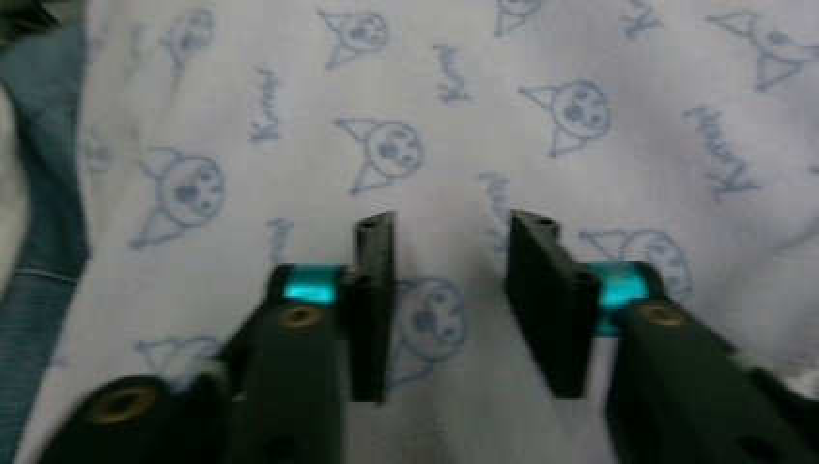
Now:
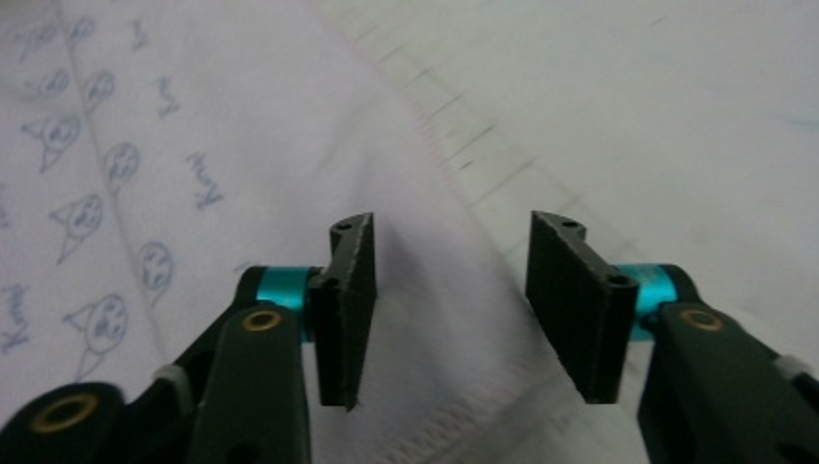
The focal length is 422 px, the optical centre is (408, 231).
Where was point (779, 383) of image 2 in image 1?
on the gripper
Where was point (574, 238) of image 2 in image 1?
on the gripper
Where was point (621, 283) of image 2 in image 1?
on the gripper
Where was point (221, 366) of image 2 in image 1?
on the gripper
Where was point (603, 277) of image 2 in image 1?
on the gripper
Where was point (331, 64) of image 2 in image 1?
out of view
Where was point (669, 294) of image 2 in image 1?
on the gripper
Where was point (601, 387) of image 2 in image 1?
on the gripper
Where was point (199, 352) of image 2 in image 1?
on the gripper
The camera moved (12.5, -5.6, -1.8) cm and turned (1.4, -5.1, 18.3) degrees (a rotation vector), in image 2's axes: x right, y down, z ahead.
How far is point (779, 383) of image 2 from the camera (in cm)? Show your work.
In image 1: it moves with the camera, so can't triangulate
Estimated depth ≈ 5.4 cm
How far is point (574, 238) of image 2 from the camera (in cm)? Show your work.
In image 1: it moves with the camera, so can't triangulate
Estimated depth ≈ 8.4 cm
